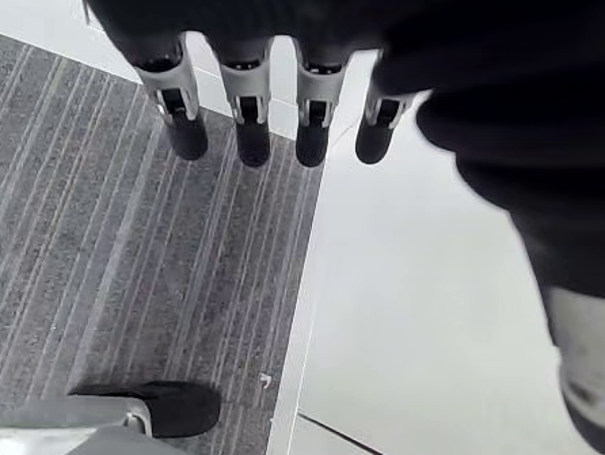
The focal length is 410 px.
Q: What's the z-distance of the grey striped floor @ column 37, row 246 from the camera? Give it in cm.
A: 57.7
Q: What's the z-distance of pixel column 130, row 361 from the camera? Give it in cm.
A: 58.9
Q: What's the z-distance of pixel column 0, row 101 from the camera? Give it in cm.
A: 59.3
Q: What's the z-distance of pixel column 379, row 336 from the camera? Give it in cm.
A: 45.3
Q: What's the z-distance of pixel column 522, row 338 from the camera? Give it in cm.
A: 29.2
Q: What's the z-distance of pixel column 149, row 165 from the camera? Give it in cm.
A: 64.6
